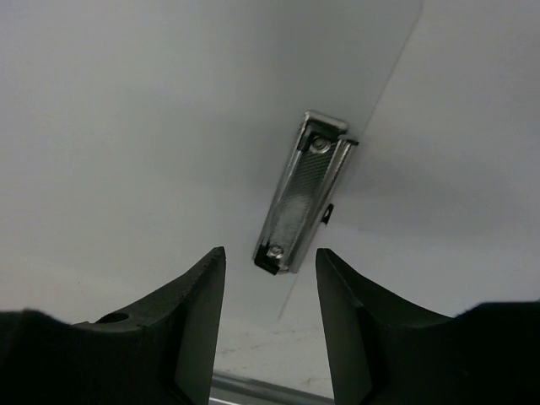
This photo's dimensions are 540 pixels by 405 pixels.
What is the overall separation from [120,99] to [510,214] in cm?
20.9

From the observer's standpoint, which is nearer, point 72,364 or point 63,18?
point 72,364

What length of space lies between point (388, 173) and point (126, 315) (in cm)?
13.7

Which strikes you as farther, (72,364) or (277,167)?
(277,167)

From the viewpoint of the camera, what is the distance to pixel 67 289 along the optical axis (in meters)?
0.242

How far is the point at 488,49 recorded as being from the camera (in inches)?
5.30

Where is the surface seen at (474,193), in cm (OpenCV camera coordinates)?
(10.3, -0.6, 17.0)

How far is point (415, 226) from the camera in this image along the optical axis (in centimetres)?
18.4

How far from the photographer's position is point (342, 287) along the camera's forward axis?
96mm

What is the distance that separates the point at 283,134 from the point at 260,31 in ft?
0.153

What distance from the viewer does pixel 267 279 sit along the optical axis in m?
0.217

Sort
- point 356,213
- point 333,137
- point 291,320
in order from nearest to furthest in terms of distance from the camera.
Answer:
point 333,137, point 356,213, point 291,320

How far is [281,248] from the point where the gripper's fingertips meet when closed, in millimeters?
47

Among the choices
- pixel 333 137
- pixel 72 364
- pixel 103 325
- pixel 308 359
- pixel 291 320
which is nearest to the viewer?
pixel 72 364

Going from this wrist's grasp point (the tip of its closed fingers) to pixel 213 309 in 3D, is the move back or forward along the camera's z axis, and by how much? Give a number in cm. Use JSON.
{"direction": "back", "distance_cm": 3.0}

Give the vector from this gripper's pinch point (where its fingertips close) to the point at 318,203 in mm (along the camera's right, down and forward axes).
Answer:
(26, -24, 28)

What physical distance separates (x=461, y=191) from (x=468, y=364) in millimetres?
151

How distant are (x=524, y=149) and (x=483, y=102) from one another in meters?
0.033

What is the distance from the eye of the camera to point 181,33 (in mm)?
142

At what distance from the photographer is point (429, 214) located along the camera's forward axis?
0.179m

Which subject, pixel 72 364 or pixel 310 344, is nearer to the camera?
pixel 72 364

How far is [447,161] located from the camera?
16.2cm

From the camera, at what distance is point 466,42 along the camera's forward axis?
0.440 ft

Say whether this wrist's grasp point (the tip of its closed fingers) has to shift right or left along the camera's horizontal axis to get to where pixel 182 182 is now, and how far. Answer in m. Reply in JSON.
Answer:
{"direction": "left", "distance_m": 0.048}

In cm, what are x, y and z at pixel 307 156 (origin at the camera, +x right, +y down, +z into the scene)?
(1.6, -2.4, 16.4)

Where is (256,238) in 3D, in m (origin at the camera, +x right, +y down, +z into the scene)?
(-0.010, 0.020, 0.199)

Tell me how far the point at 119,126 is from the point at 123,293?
0.421 ft
